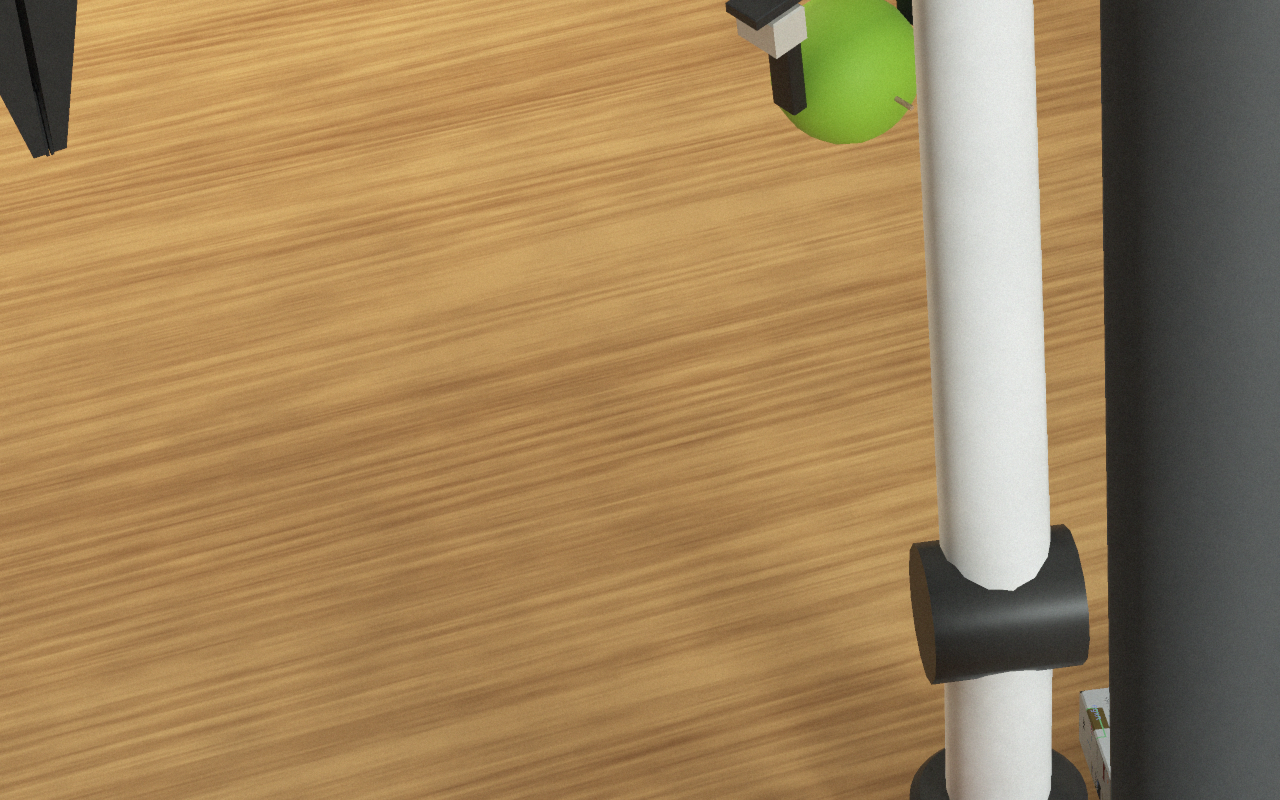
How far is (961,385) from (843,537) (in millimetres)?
322

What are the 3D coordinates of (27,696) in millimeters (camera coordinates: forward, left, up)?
(1367, 278, -134)

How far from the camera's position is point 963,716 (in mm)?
1180

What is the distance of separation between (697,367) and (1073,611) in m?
0.435

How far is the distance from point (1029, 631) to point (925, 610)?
0.041 meters

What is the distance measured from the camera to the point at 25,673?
138.1 centimetres

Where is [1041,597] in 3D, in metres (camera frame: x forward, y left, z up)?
(1.141, -0.152, -0.075)

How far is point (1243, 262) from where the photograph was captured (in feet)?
2.543

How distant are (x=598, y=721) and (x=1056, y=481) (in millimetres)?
268

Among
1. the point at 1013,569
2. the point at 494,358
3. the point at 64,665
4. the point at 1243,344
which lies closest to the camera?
the point at 1243,344

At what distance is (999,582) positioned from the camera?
1.139 m

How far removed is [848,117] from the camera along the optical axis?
1.366 metres

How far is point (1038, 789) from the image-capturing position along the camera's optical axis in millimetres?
1203

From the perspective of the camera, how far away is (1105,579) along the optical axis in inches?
54.36

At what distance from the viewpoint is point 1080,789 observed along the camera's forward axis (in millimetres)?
1219

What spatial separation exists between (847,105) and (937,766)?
0.311 metres

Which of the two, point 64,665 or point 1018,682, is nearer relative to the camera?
point 1018,682

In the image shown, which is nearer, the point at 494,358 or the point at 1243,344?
the point at 1243,344

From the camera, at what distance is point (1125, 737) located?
889 mm

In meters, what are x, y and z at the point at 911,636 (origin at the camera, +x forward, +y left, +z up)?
(1.357, -0.122, -0.107)

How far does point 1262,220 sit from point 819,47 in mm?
604

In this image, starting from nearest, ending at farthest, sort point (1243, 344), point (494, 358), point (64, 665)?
point (1243, 344), point (64, 665), point (494, 358)
